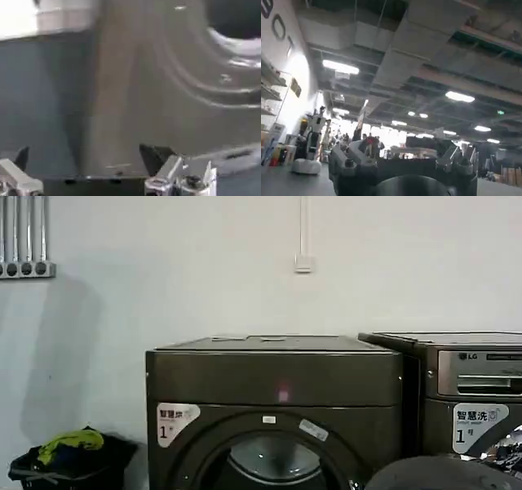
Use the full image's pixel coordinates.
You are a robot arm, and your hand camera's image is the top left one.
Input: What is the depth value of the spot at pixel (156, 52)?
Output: About 46.7 cm from the camera.
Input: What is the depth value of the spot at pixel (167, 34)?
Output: About 45.1 cm from the camera.
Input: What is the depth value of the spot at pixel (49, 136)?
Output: About 83.1 cm from the camera.
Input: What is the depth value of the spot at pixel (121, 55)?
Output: About 44.5 cm from the camera.
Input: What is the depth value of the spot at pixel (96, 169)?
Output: About 64.0 cm from the camera.
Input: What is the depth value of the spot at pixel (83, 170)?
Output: About 66.6 cm from the camera.
